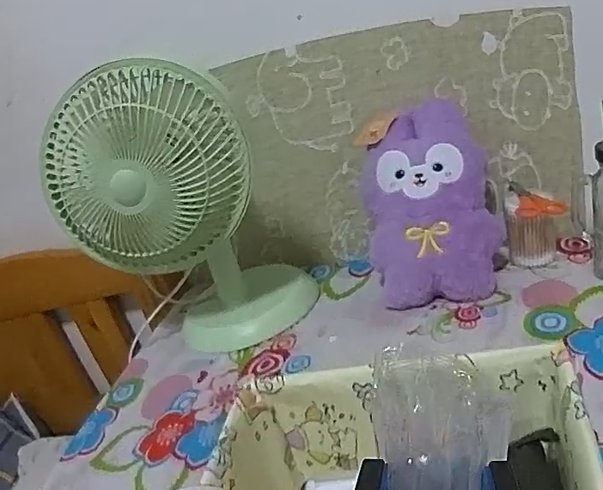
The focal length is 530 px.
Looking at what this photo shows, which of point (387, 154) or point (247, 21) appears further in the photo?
point (247, 21)

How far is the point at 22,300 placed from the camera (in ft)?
2.792

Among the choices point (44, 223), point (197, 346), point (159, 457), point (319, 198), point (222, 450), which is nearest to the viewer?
point (222, 450)

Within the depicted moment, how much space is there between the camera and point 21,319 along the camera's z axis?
87.5 cm

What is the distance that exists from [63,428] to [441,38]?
0.978 metres

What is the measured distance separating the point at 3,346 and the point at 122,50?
0.624 metres

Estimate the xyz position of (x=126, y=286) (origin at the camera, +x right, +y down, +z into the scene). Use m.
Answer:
(-0.263, 0.051, 0.763)

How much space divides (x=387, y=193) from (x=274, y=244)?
8.64 inches

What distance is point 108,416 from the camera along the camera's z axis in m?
0.519

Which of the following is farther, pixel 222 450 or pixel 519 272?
pixel 519 272

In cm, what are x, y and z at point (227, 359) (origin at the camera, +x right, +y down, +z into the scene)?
(-8.1, 11.8, 54.8)

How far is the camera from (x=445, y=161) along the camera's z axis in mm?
524

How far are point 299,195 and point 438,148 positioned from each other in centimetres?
20.4

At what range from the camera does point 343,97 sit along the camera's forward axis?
2.000 feet

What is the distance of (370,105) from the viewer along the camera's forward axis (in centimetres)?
60.4

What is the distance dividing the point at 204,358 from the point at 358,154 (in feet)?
0.968

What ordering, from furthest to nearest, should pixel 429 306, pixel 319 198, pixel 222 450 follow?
pixel 319 198, pixel 429 306, pixel 222 450

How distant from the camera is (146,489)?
39.8cm

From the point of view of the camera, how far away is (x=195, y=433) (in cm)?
44.7

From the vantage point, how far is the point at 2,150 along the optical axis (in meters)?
0.769

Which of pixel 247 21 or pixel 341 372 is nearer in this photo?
pixel 341 372

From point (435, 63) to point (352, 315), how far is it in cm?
29.6

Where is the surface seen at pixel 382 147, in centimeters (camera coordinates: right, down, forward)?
(8.3, -10.6, 56.0)
